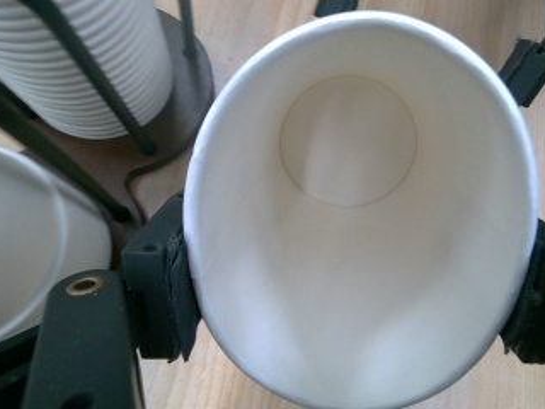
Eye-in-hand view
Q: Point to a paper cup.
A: x=361, y=212
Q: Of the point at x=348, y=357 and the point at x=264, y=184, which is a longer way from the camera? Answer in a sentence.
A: Between the point at x=348, y=357 and the point at x=264, y=184, the one lying at greater depth is the point at x=264, y=184.
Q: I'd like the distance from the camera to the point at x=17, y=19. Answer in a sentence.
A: Relative to the camera, the point at x=17, y=19 sits at a depth of 12.2 centimeters.
